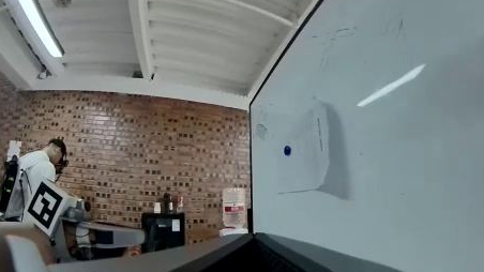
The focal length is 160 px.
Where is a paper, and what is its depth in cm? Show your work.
Location: (303, 150)
Endpoints: (301, 117), (305, 190)
Size in pixels = sqrt((305 - 301)**2 + (190 - 117)**2) = 73 px
Real size ~ 17.5 cm
Distance = focal length * real size / size in pixels = 160 * 17.5 / 73 = 38.4 cm
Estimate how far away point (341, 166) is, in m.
0.26
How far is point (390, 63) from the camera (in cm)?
16.8
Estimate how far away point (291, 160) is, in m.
0.41
